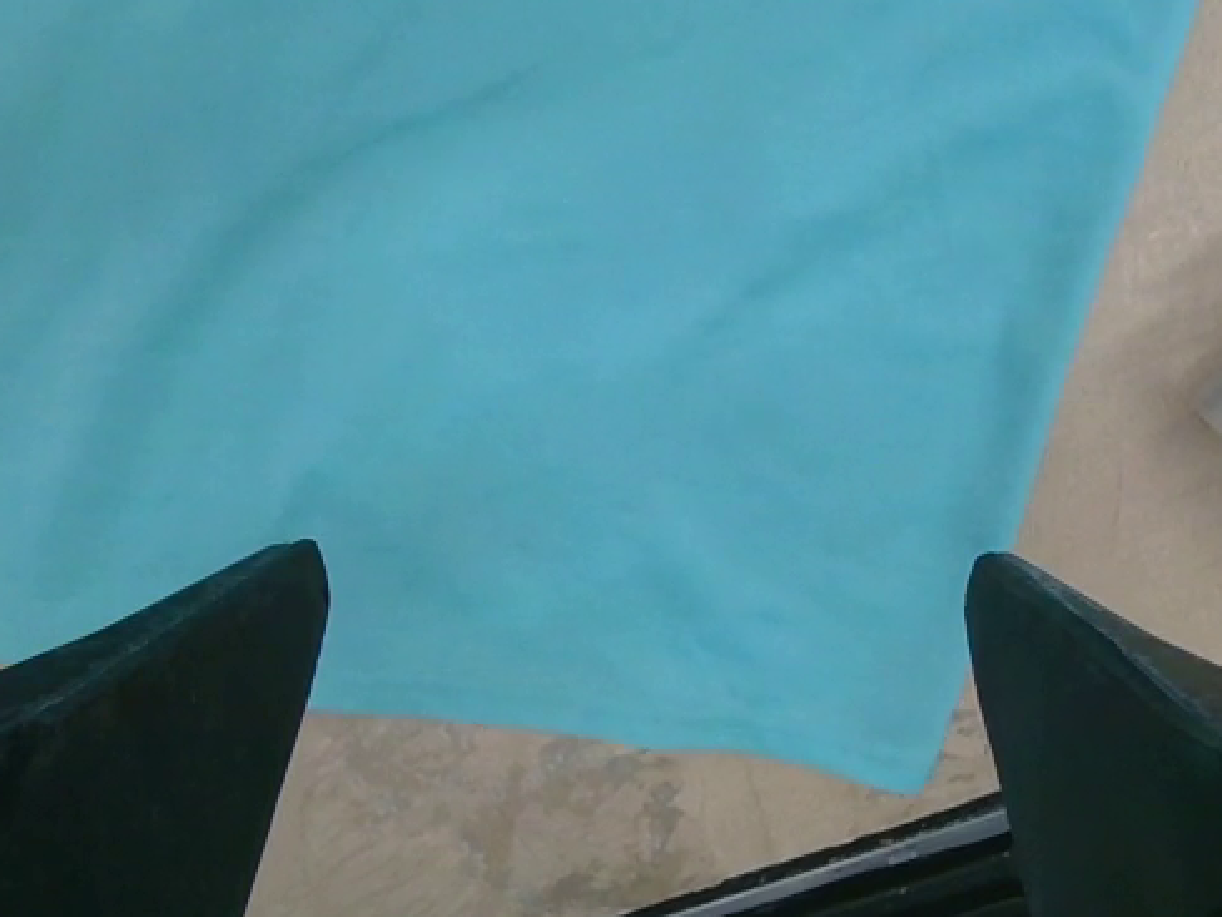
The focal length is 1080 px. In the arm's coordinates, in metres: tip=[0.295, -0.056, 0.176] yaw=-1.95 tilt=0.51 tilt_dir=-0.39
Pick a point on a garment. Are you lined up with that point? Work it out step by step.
Garment: pixel (436, 176)
Going straight down, the gripper lands at: (663, 281)
Error right in the picture ≈ -0.061 m
Error up in the picture ≈ 0.029 m
Picture right, in the arm's axes = (cos(yaw), sin(yaw)) = (cos(-1.95), sin(-1.95)) = (-0.370, -0.929)
Picture up, in the arm's axes = (-sin(yaw), cos(yaw)) = (0.929, -0.370)
Move = error right × picture right + error up × picture up = -0.061 × (-0.370, -0.929) + 0.029 × (0.929, -0.370) = (0.050, 0.046) m
Goal = tip + move = (0.295, -0.056) + (0.050, 0.046) = (0.345, -0.010) m
Length of the move = √(0.050² + 0.046²) = 0.068 m
Lined up (within 0.02 m)? 0.068 ≥ 0.02, so no
